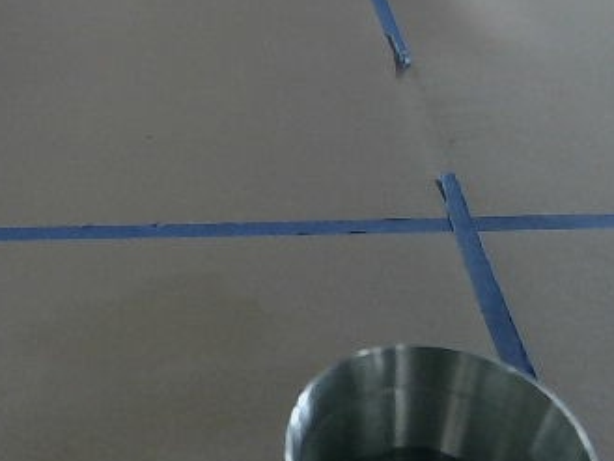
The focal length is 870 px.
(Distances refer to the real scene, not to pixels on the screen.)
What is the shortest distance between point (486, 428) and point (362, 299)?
19.1 cm

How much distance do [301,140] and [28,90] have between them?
0.162 meters

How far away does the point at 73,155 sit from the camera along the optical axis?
0.428 m

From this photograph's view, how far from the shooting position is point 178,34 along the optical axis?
0.550 metres

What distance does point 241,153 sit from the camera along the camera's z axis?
1.419 feet

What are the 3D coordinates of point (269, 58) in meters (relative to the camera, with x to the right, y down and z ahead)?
(-0.023, -0.103, 0.521)

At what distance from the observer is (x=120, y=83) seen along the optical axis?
49.3cm

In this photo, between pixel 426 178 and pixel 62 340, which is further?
pixel 426 178

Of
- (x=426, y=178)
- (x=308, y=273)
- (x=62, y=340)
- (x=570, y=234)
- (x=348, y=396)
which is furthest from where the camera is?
(x=426, y=178)

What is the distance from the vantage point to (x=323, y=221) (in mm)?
386

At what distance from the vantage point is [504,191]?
16.11 inches

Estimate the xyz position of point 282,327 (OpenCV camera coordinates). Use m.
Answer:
(-0.009, 0.037, 0.330)

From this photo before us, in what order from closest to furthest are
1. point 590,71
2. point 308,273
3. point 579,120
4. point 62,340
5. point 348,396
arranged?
point 348,396 → point 62,340 → point 308,273 → point 579,120 → point 590,71

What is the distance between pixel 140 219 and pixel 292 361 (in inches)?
4.36

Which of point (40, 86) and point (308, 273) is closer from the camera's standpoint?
point (308, 273)

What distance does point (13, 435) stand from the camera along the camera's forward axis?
0.282 m

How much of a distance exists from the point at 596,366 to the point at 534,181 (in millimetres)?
123

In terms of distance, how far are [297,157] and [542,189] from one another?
0.381ft

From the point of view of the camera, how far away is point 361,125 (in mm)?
458

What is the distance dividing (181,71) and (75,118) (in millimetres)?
77

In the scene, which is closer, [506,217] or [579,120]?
[506,217]

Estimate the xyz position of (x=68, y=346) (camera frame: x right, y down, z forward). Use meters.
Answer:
(-0.089, 0.043, 0.317)

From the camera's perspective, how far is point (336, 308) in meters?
0.339
